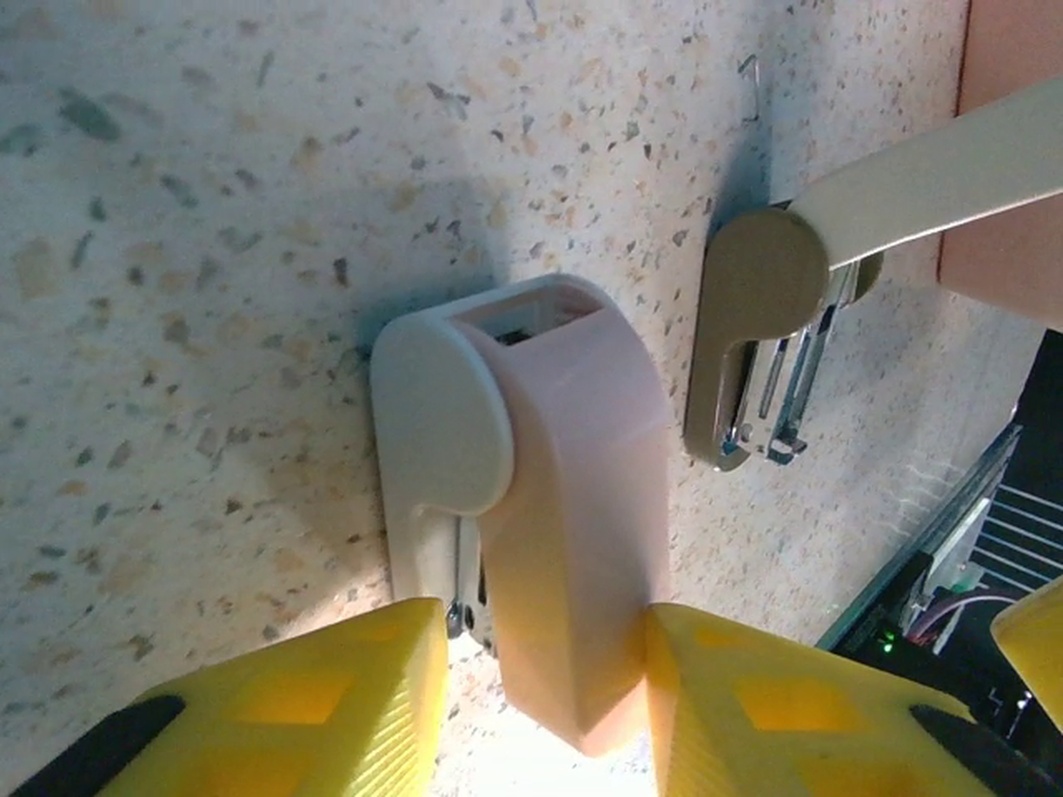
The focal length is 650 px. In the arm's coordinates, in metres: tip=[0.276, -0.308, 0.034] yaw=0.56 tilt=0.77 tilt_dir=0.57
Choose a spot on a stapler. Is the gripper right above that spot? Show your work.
Stapler: pixel (788, 264)
Spot straight below the gripper: (540, 635)
Error right in the image ≈ 0.071 m
Error up in the image ≈ 0.040 m
Image right, in the arm's axes = (cos(yaw), sin(yaw)) = (cos(0.56), sin(0.56)) = (0.847, 0.531)
Image up, in the arm's axes = (-sin(yaw), cos(yaw)) = (-0.531, 0.847)
Move = error right * image right + error up * image up = 0.071 * (0.847, 0.531) + 0.040 * (-0.531, 0.847) = (0.039, 0.072) m
Goal = tip + move = (0.276, -0.308) + (0.039, 0.072) = (0.315, -0.236) m
Length of the move = sqrt(0.039^2 + 0.072^2) = 0.082 m
Lined up (within 0.02 m)? 0.082 >= 0.02, so no
